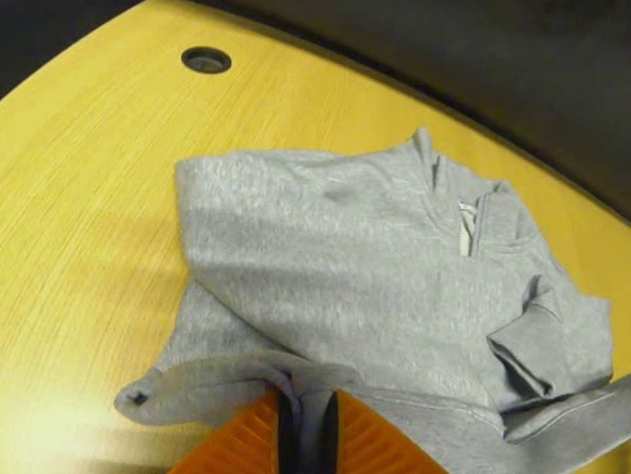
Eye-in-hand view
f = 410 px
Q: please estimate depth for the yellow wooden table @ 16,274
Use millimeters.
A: About 205 mm
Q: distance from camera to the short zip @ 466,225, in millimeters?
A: About 359 mm
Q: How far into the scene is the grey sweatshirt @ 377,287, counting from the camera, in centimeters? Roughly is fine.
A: About 26 cm
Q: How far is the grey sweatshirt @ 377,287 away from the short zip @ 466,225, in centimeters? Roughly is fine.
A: About 15 cm
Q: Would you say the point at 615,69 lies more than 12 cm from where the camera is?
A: Yes
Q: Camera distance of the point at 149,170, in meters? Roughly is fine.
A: About 0.28 m
